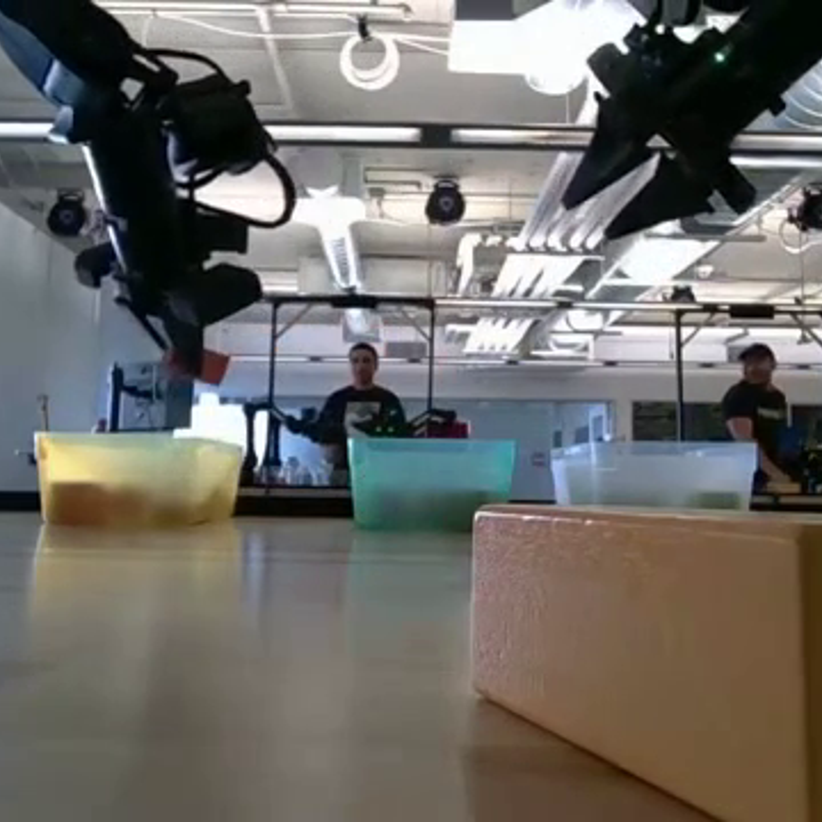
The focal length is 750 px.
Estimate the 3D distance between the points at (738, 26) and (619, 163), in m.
0.110
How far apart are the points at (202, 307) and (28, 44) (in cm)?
21.0
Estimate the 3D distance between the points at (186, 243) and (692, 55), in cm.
39.3
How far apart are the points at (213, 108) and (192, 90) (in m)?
0.028
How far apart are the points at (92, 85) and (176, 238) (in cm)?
11.8
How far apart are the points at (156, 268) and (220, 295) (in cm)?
7.0
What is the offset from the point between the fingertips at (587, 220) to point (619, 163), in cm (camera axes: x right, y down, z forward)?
0.4, -2.0, -7.0
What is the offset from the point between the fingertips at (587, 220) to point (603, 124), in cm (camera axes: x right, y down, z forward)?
-0.2, -5.3, -5.4
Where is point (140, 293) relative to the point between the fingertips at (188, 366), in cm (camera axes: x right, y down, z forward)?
-2.8, -5.8, -4.0
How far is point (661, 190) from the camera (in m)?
0.567
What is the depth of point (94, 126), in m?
0.519
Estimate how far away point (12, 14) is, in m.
0.495
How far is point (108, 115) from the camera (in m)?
0.526
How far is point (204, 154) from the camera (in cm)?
57.3
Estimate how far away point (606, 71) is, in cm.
46.7
